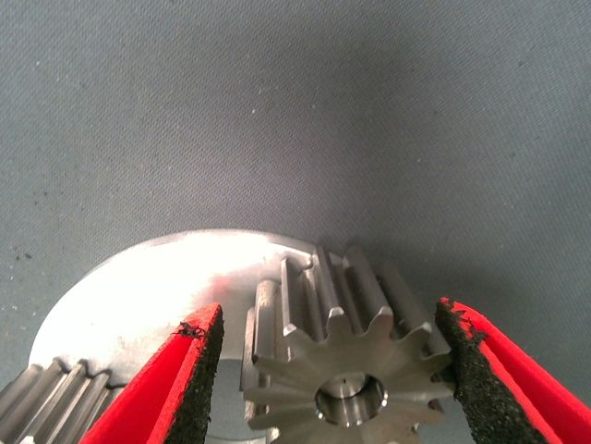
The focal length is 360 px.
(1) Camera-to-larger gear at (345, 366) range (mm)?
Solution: Approx. 75 mm.
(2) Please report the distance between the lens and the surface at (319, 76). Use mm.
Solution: Approx. 90 mm.
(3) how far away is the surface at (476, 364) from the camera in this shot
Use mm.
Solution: Approx. 72 mm.
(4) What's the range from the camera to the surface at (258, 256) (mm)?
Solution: Approx. 104 mm.
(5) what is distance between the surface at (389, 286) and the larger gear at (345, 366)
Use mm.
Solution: Approx. 21 mm.
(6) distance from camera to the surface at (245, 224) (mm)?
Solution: Approx. 104 mm.
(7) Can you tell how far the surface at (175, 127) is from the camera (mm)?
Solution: Approx. 93 mm.
